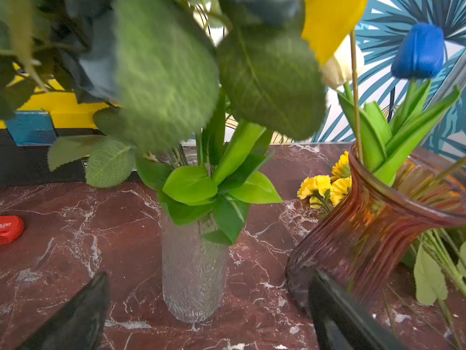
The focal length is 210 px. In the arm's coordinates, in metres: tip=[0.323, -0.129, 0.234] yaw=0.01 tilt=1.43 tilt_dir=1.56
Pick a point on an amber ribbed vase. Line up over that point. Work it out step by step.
Amber ribbed vase: pixel (357, 244)
Spot straight below the gripper: (209, 279)
Offset right in the picture ≈ 0.161 m
Offset up in the picture ≈ 0.080 m
Picture right, in the arm's axes = (cos(yaw), sin(yaw)) = (cos(0.01), sin(0.01)) = (1.000, 0.010)
Picture up, in the arm's axes = (-sin(yaw), cos(yaw)) = (-0.010, 1.000)
Move = offset right × picture right + offset up × picture up = 0.161 × (1.000, 0.010) + 0.080 × (-0.010, 1.000) = (0.160, 0.082) m
Target = tip + move = (0.323, -0.129) + (0.160, 0.082) = (0.483, -0.047) m
Length of the move = √(0.160² + 0.082²) = 0.180 m
Lined up to begin with (within 0.02 m)? 0.180 ≥ 0.02, so no
